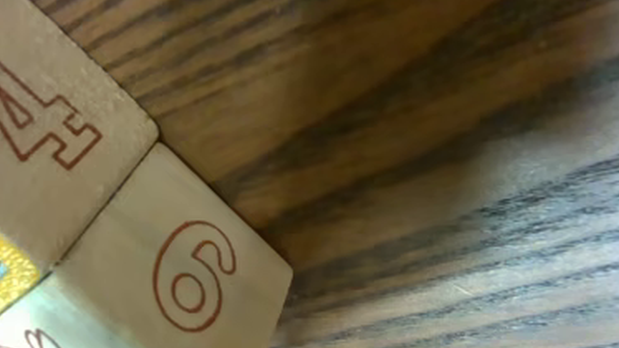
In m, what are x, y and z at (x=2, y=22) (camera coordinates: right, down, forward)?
(-0.039, -0.019, 0.066)

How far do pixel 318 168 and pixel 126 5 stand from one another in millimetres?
34

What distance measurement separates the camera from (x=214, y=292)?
0.242ft

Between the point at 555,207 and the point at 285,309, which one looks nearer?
the point at 555,207

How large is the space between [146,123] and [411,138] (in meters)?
0.038

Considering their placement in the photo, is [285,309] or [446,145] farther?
[285,309]

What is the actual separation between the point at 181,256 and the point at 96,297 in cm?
1.4

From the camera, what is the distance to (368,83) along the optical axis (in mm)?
69

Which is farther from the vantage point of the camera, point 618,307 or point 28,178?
point 618,307

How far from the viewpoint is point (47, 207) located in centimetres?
6.0

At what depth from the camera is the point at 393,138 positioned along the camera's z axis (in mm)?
73

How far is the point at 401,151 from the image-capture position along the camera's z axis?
7.4cm

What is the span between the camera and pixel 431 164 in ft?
0.242

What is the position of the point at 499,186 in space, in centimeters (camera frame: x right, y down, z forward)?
(2.5, 0.2, 7.3)

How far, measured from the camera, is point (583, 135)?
67 mm

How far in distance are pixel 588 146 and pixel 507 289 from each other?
1.01 inches

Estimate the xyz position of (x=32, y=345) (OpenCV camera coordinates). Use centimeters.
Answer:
(-3.5, 2.2, 6.4)

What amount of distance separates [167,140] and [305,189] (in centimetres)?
2.2

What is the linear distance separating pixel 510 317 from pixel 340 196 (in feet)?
0.110

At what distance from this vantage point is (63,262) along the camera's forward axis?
0.195 ft

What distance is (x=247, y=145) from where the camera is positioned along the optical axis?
7.9 cm
